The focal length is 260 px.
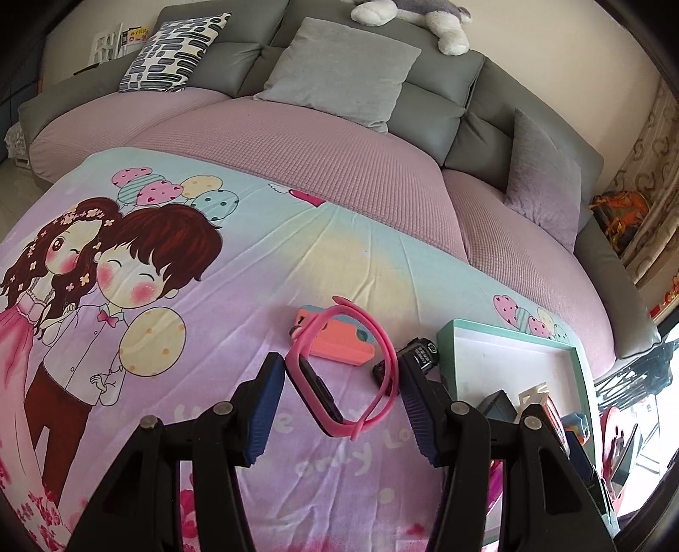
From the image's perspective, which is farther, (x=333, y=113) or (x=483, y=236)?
(x=333, y=113)

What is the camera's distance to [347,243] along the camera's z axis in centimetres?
30.3

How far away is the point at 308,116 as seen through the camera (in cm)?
54.6

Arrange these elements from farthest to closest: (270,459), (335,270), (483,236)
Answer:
(483,236), (335,270), (270,459)

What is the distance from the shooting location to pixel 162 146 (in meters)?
0.35

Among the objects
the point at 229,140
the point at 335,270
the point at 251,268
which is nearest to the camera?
the point at 251,268

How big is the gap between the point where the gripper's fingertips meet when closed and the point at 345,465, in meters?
0.10

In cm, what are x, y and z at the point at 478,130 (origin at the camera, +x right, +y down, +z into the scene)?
(49.4, -56.9, 68.8)

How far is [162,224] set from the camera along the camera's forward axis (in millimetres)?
235

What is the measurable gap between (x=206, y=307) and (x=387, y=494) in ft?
0.71

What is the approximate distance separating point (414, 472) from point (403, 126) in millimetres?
873

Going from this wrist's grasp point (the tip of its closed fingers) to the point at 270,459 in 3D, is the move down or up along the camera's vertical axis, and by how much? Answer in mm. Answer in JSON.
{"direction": "down", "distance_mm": 85}

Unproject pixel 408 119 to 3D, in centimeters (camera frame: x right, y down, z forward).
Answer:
(22.4, -55.8, 68.4)

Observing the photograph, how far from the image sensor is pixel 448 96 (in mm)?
673

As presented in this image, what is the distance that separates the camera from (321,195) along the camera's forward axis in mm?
375

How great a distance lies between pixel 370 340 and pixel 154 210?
0.28 m

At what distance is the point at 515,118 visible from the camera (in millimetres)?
604

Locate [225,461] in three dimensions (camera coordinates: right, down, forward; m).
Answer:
(-0.028, 0.042, 0.051)

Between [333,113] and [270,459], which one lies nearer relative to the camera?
[270,459]

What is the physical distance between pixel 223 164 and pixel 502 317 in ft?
1.59

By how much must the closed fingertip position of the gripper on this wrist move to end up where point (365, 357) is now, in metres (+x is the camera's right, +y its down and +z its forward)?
(0.023, 0.019, 0.079)

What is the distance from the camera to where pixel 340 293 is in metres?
0.26

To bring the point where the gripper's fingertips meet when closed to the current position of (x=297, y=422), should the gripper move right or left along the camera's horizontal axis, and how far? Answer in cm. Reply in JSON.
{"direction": "left", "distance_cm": 3.1}

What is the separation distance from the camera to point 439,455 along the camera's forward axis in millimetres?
59

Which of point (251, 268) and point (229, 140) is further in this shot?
point (229, 140)

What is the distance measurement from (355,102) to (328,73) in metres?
0.12

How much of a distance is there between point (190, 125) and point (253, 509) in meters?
0.64
